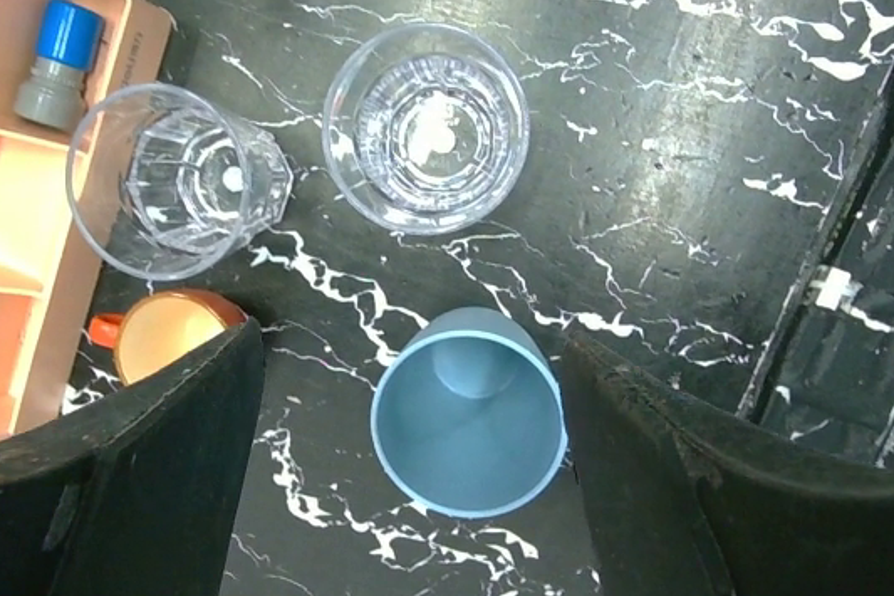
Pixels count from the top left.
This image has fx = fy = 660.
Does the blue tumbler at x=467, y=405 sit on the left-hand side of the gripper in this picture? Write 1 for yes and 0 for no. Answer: 0
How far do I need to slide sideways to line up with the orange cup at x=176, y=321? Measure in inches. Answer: My estimate is 4.6 in left.
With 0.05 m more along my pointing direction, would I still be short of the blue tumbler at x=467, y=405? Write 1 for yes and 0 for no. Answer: 1
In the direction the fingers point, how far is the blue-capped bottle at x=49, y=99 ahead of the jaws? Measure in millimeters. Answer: Looks like 203 mm.
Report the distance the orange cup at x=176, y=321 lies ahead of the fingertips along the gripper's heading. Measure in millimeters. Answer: About 105 mm, forward only.
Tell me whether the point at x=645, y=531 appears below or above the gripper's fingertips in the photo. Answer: In the photo, the point at x=645, y=531 is below the gripper's fingertips.
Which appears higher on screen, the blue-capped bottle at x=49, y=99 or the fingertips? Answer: In the frame, the blue-capped bottle at x=49, y=99 appears higher than the fingertips.
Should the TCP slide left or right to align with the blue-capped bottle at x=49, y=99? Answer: Left, judging by the image.
